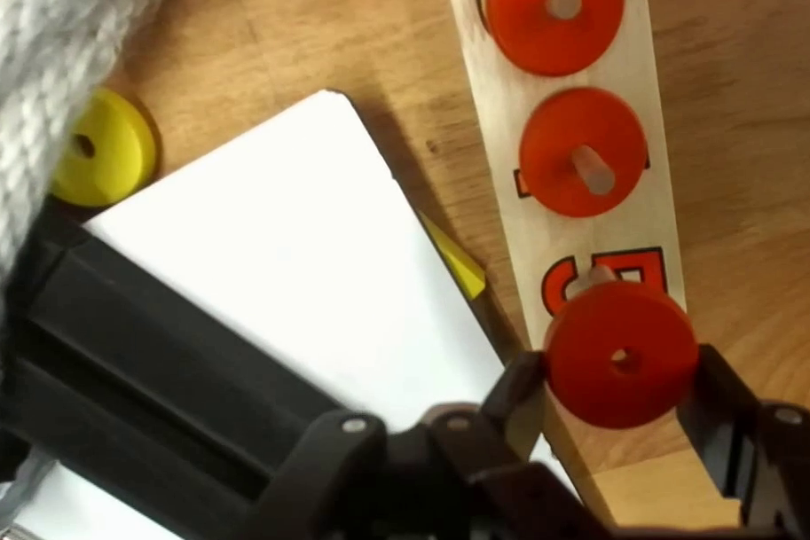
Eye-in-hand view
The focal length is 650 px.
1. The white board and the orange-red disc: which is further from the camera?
The white board
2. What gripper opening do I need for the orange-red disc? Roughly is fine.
4 centimeters
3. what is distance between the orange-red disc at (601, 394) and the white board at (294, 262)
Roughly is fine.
10 centimeters
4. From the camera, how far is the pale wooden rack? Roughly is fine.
21 centimeters
